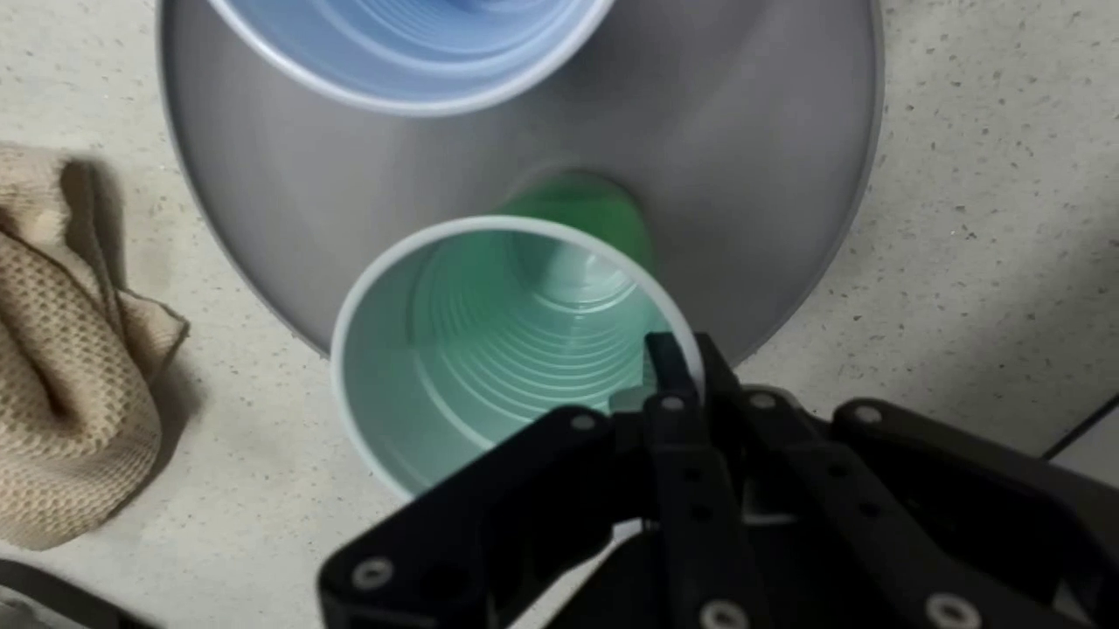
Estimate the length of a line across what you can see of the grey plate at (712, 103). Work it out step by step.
True size ~ 26.4 cm
Edge pixels: (189, 179), (865, 179)
Apparent size = 865 - 189 = 676 px
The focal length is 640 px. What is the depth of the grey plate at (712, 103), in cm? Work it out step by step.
Depth = focal length * true size / apparent size = 640 * 26.4 / 676 = 25.0 cm
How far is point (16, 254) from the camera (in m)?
0.27
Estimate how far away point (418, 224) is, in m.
0.27
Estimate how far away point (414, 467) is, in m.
0.18
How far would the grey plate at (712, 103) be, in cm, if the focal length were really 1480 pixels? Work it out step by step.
Depth = focal length * true size / apparent size = 1480 * 26.4 / 676 = 57.8 cm
